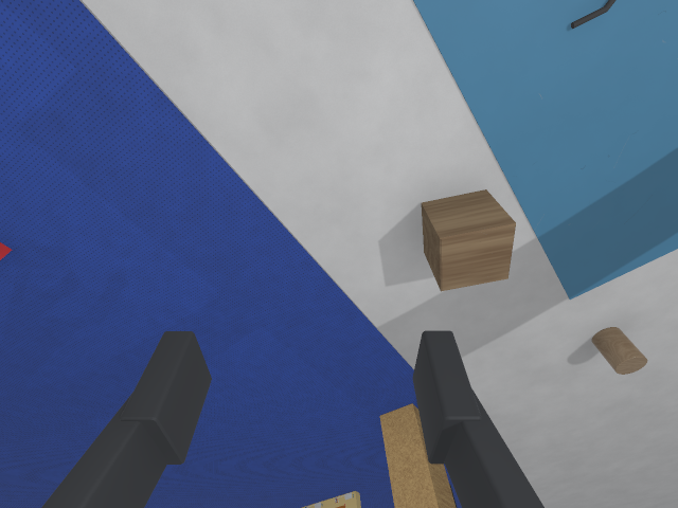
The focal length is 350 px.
Estimate the distance between the camera and the block at (x=467, y=239). (in inches) Number only.

10.6

the depth at the cylinder at (x=619, y=350)? (in inches) Number only.

16.6

From where this photo was taken, how far away is point (x=447, y=505)? (in inches) Number only.

66.8

Does the camera see point (x=565, y=341) at a greater distance than point (x=449, y=302)? Answer yes or no.

yes

Which is closer to the camera if you compare point (x=336, y=357) and point (x=139, y=272)?

point (x=139, y=272)

If I'm looking through this camera, how far away is point (x=315, y=49)? (in inches) Number only.

9.2

